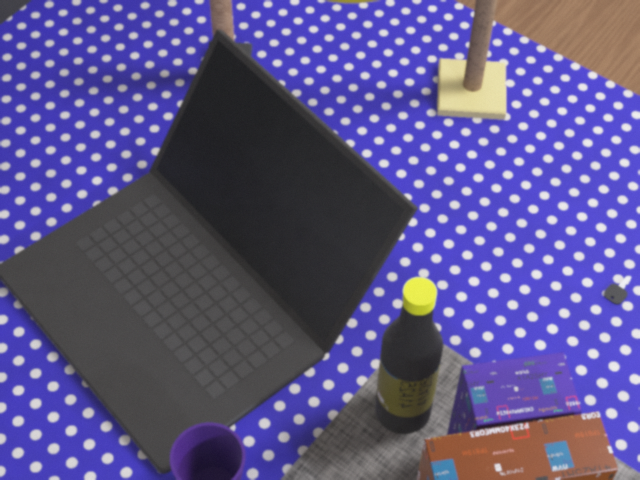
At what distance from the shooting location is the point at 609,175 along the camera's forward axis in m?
1.458

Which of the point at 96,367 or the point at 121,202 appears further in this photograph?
the point at 121,202

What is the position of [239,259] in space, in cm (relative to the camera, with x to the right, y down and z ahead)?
(-9.2, 2.2, 136.1)

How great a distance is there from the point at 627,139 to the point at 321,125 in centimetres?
44.2

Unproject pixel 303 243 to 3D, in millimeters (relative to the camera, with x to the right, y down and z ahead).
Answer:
(-18, 4, 1300)

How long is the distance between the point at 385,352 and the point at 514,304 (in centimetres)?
25.6

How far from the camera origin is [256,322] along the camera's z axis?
131.8 centimetres

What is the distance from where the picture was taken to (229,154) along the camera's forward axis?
1.354 m

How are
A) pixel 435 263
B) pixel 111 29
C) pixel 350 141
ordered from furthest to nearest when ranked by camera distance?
pixel 111 29, pixel 350 141, pixel 435 263

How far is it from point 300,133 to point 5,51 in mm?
499

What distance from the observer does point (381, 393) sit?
1.213 meters

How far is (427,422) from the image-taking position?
126.1 cm

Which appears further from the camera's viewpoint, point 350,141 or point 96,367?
point 350,141

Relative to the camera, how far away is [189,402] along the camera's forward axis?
4.137ft

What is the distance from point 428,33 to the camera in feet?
5.228

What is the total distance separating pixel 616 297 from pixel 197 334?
1.552 ft

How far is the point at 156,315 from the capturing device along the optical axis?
132.1 centimetres

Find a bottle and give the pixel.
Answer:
[409,362]
